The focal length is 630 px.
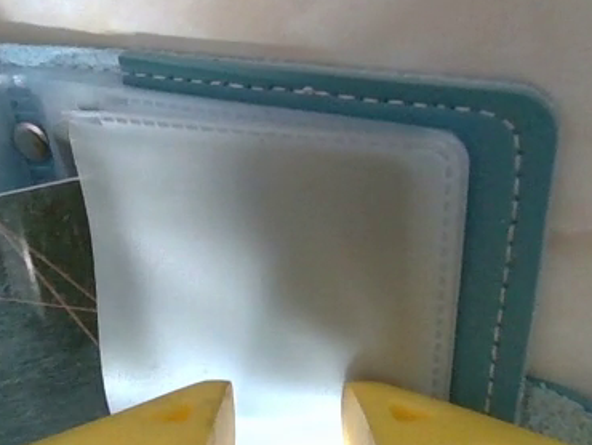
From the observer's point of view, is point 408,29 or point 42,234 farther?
point 42,234

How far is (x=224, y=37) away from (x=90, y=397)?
0.210 feet

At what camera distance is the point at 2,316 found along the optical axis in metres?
0.097

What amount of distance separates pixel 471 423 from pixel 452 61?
4.3 centimetres

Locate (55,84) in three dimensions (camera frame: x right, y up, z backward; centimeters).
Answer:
(-3.6, 2.0, -9.1)

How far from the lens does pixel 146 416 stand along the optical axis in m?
0.079

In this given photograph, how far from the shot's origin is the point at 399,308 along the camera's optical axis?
0.083 meters

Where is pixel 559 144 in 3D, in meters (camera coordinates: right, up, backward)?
(0.029, 0.009, -0.070)

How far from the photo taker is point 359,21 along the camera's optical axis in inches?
2.85

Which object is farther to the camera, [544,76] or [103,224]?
[103,224]

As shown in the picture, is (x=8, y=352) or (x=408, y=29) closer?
(x=408, y=29)

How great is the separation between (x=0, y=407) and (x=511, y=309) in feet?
0.268

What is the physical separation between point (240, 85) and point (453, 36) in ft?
0.092

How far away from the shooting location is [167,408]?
3.22 inches

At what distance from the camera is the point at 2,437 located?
0.353 feet

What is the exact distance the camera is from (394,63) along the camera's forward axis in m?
0.073

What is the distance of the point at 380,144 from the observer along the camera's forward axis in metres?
0.074

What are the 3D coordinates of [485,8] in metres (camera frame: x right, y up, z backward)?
(0.020, 0.023, -0.066)

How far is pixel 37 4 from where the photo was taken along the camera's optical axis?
0.301ft

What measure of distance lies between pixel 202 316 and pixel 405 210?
0.036 metres
